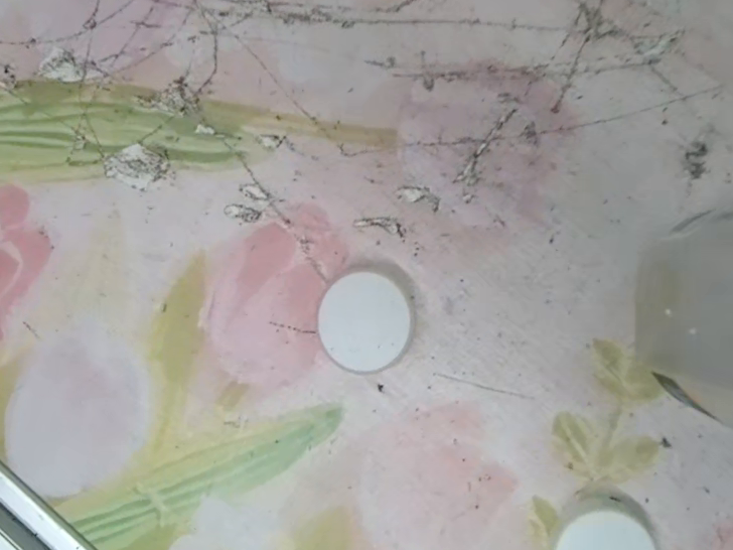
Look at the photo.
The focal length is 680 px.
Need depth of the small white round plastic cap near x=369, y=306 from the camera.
Around 26.8 centimetres.
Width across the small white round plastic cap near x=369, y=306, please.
Around 3.8 centimetres.
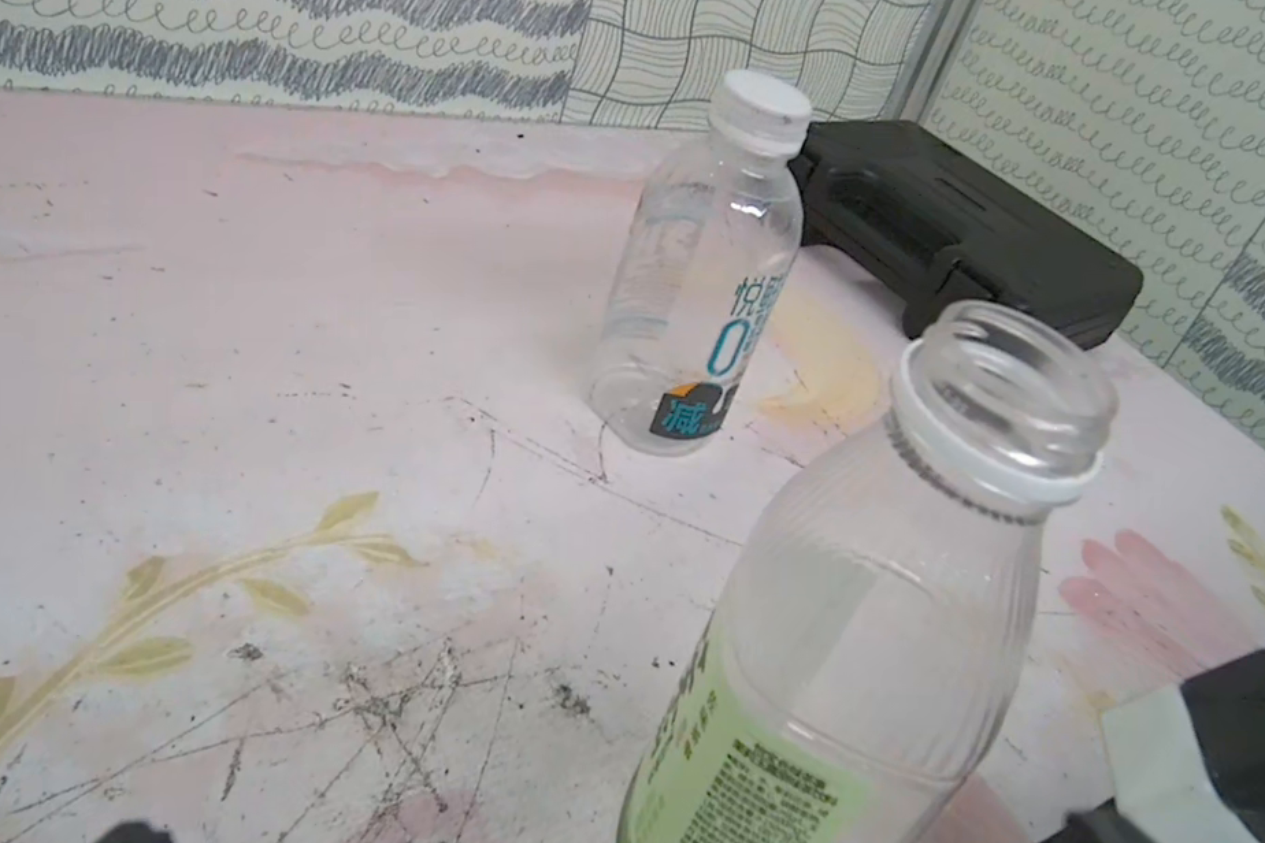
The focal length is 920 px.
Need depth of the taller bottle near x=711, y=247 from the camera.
Around 39.1 centimetres.
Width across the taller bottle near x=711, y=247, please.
Around 7.0 centimetres.
